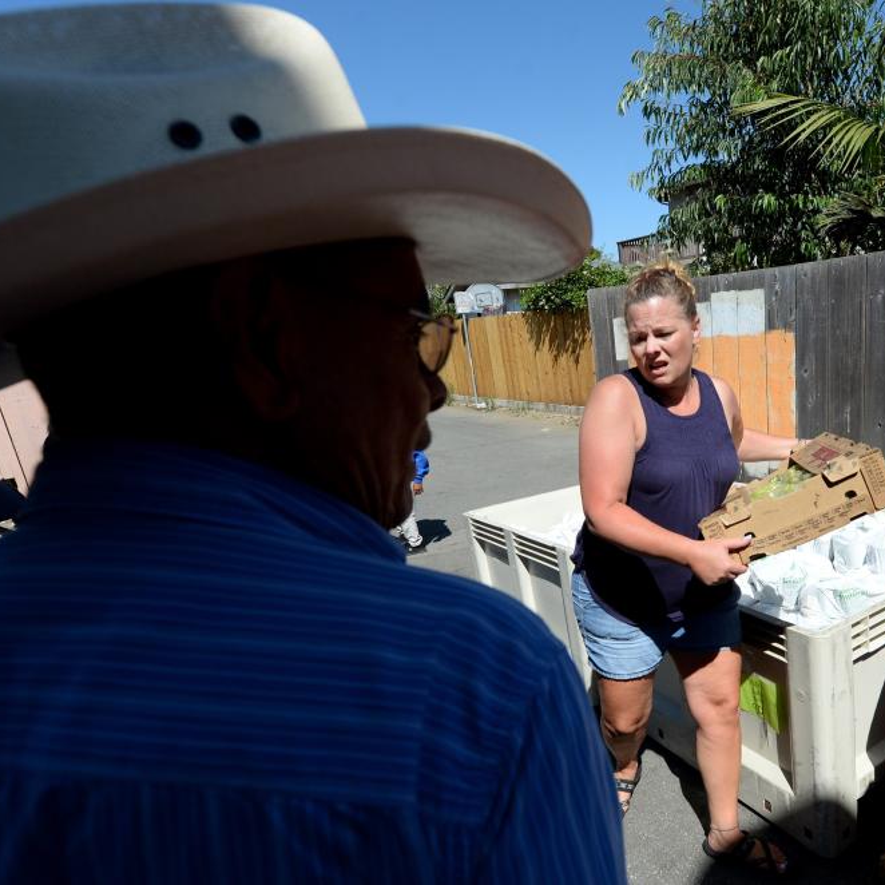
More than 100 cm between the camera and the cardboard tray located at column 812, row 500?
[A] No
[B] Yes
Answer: [B] Yes
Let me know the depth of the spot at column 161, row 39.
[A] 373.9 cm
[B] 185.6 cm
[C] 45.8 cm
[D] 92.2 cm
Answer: [D] 92.2 cm
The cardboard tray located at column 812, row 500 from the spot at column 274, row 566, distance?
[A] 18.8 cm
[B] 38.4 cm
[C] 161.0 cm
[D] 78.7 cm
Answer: [C] 161.0 cm
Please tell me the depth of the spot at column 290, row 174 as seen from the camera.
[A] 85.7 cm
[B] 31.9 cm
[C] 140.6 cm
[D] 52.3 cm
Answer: [A] 85.7 cm
